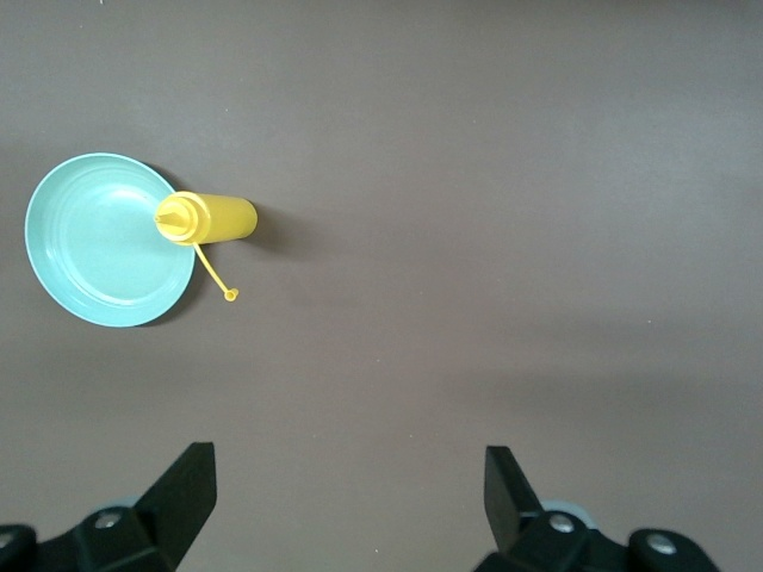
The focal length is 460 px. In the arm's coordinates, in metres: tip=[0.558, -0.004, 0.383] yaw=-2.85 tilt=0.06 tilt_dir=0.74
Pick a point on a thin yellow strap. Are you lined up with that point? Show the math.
Thin yellow strap: at (231, 292)
Going straight down, the gripper lands at: (388, 293)
Offset right in the picture ~ -0.139 m
Offset up in the picture ~ 0.022 m
Picture right, in the arm's axes = (cos(yaw), sin(yaw)) = (cos(-2.85), sin(-2.85)) = (-0.958, -0.287)
Picture up, in the arm's axes = (-sin(yaw), cos(yaw)) = (0.287, -0.958)
Move = offset right * picture right + offset up * picture up = -0.139 * (-0.958, -0.287) + 0.022 * (0.287, -0.958) = (0.139, 0.019) m
Target = tip + move = (0.558, -0.004) + (0.139, 0.019) = (0.697, 0.015) m
Length of the move = sqrt(0.139**2 + 0.019**2) = 0.140 m
Lined up (within 0.02 m)? 0.140 >= 0.02, so no
